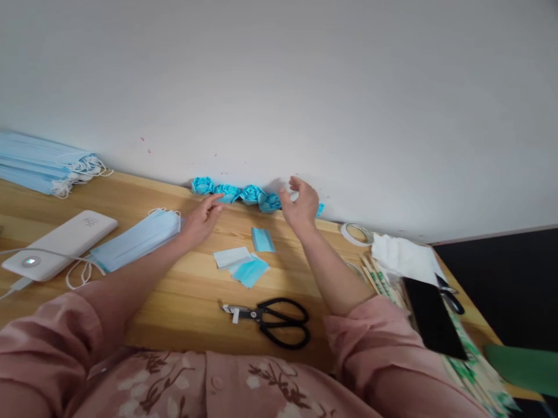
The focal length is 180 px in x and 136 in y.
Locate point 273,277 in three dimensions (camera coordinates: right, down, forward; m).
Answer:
(-0.014, 0.176, 0.365)

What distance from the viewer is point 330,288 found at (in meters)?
0.331

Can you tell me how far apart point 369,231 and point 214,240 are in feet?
1.485

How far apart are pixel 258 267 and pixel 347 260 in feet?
0.802

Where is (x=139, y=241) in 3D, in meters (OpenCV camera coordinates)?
(-0.254, 0.082, 0.282)

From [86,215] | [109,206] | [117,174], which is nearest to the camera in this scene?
[86,215]

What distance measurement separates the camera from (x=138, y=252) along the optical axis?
0.269m

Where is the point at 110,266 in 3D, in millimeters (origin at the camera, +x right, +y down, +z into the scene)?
(-271, 127, 236)

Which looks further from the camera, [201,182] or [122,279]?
[201,182]

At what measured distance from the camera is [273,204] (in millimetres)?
472

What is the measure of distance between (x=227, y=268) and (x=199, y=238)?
103mm

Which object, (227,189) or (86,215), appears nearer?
(86,215)

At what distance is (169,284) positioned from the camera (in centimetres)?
27.2

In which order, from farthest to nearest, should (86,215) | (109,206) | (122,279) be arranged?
(109,206)
(86,215)
(122,279)

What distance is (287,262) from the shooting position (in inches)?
18.25

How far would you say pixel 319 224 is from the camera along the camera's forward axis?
55.4 cm

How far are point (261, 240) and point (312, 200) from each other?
157 mm

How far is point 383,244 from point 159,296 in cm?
58.0

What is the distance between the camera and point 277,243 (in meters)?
0.479

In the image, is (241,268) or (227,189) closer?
(241,268)

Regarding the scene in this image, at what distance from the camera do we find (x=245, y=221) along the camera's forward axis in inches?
17.46

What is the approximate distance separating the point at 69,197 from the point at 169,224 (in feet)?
0.715

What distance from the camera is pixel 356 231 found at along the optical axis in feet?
2.012
